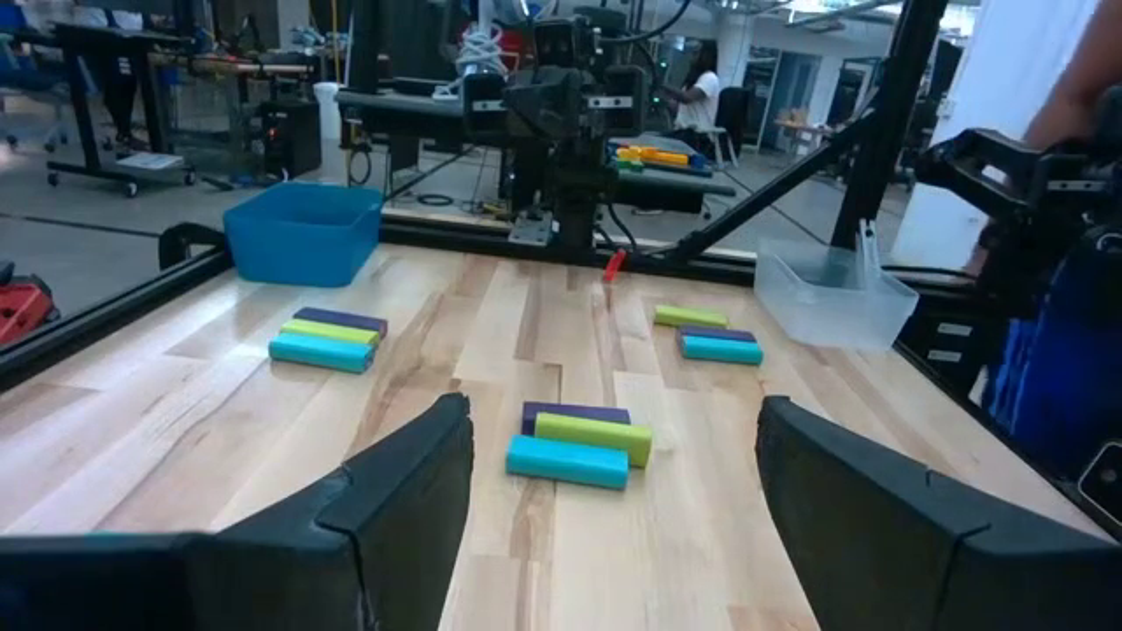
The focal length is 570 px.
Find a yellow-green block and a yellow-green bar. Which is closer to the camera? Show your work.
Yellow-green block: at (628, 439), depth ≈ 36.8 cm
Yellow-green bar: at (675, 316), depth ≈ 59.6 cm
Comparison: 36.8 < 59.6
Closer to the camera: yellow-green block
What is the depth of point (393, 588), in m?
0.068
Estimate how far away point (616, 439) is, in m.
0.368
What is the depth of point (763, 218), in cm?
76.5
